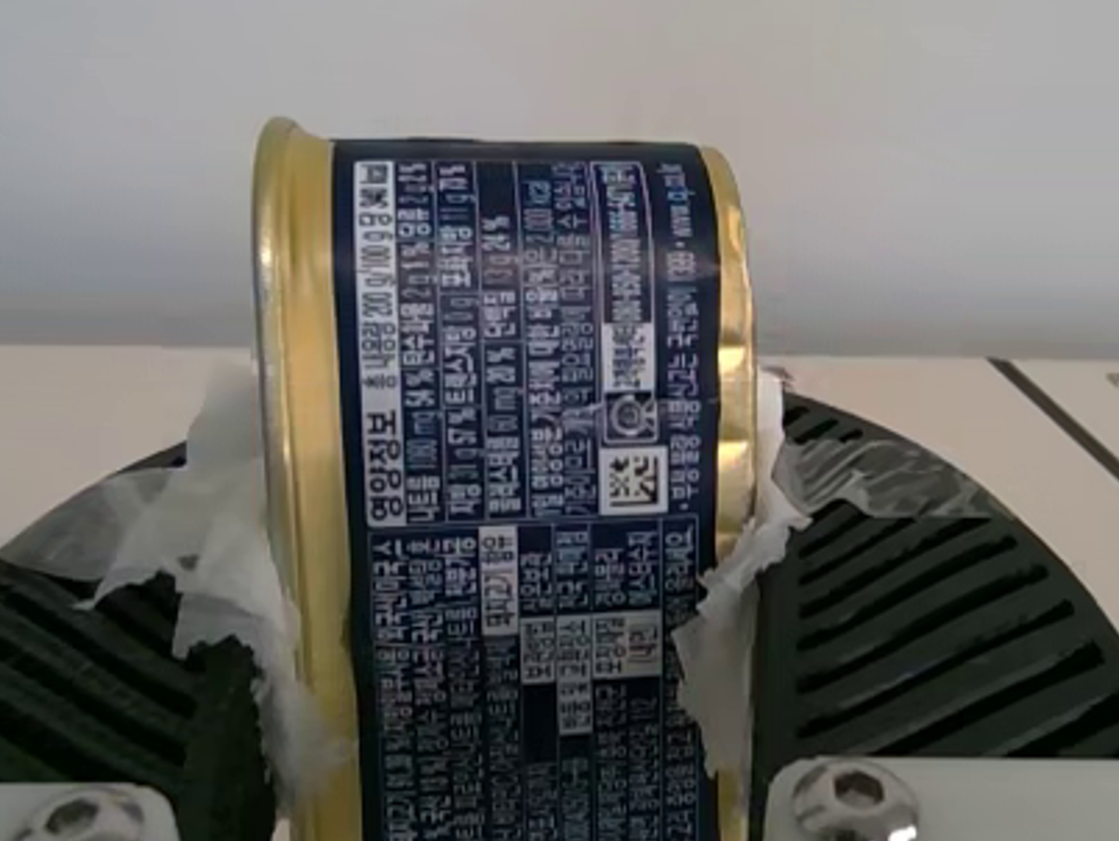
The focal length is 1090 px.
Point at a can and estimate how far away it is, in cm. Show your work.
Location: (510, 424)
Edges: (277, 556), (738, 529)
Apparent span = sqrt((738 - 277)**2 + (556 - 529)**2) = 462 px
Actual span ~ 4.4 cm
Depth = focal length * actual span / apparent span = 1090 * 4.4 / 462 = 10.4 cm
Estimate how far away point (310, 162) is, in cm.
10.0
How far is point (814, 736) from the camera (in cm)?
8.2
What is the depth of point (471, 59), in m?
0.398
